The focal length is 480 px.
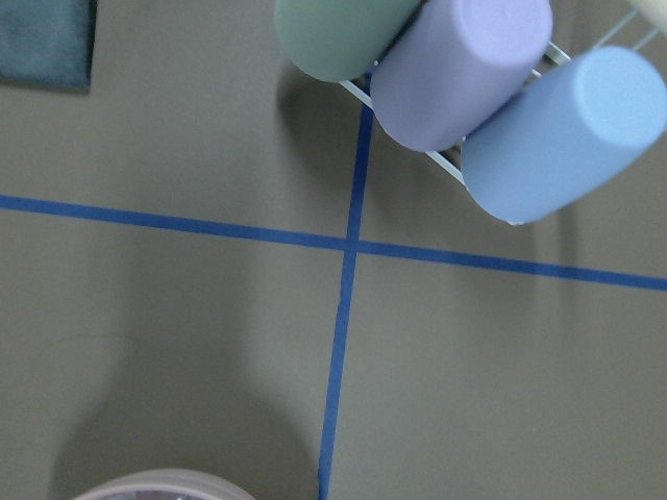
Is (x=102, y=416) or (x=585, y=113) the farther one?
(x=102, y=416)

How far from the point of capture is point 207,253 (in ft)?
1.220

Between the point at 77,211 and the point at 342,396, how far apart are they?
0.812 ft

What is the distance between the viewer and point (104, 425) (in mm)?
364

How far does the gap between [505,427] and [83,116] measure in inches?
16.10

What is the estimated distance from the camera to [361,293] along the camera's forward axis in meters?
0.378

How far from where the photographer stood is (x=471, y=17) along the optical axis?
225mm

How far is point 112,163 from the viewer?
0.369m

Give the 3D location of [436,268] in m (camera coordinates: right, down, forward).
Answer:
(0.080, 0.016, 0.382)

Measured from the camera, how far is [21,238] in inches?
14.35

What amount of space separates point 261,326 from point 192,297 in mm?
57

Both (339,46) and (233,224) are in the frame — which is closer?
(339,46)

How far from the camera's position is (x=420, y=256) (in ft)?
1.252

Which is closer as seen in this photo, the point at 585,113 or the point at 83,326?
the point at 585,113

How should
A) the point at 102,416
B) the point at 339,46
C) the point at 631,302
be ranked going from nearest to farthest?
the point at 339,46
the point at 102,416
the point at 631,302

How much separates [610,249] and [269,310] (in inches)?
10.98

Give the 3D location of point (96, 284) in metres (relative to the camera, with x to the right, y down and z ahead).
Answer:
(-0.181, 0.028, 0.367)

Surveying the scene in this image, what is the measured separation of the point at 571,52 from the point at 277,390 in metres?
0.359

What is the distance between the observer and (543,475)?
1.255 ft

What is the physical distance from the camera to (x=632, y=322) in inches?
15.36

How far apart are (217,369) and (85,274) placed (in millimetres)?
123

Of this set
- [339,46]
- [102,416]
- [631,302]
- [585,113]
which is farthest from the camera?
[631,302]

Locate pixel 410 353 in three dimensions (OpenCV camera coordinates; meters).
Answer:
(0.059, 0.083, 0.379)
